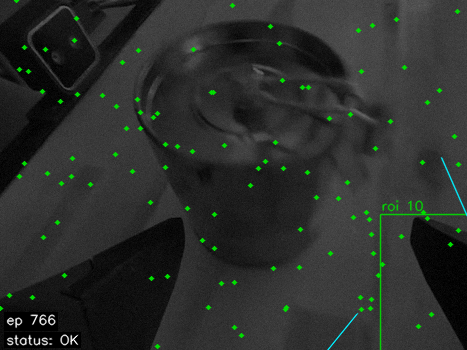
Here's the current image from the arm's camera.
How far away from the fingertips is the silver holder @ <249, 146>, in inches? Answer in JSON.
{"estimate_in": 1.4}

